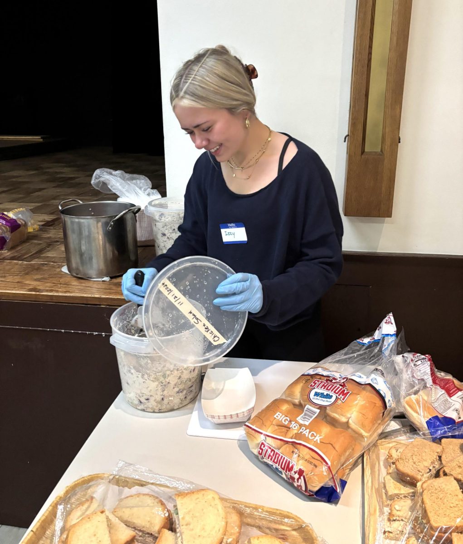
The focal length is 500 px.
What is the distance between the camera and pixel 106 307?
5.00 ft

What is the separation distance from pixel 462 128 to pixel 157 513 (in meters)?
1.58

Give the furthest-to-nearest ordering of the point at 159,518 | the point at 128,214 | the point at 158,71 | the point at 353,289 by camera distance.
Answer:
the point at 158,71 → the point at 353,289 → the point at 128,214 → the point at 159,518

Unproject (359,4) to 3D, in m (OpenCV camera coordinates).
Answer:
(0.40, -0.83, 1.54)

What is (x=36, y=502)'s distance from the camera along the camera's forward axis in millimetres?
1814

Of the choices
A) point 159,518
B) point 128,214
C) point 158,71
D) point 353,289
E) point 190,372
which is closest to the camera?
point 159,518

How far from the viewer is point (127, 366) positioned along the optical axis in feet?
3.33

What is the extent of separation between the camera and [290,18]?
166cm

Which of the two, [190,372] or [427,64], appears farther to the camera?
[427,64]

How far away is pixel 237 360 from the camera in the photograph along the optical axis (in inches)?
48.7

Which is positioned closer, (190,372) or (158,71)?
(190,372)

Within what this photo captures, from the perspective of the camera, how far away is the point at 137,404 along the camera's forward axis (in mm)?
1041

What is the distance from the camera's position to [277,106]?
1763 mm

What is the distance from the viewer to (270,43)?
170 centimetres

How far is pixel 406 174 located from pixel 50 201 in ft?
5.93

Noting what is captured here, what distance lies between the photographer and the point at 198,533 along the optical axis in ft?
2.24

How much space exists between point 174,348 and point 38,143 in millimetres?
4287

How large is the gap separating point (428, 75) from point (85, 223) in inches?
48.4

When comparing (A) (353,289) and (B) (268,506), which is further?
(A) (353,289)

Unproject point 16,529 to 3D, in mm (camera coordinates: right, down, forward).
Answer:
(-797, 955, 1839)

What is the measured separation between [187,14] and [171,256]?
3.04ft

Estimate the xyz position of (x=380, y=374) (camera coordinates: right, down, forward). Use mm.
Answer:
(287, 199, 958)

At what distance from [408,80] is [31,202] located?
75.1 inches
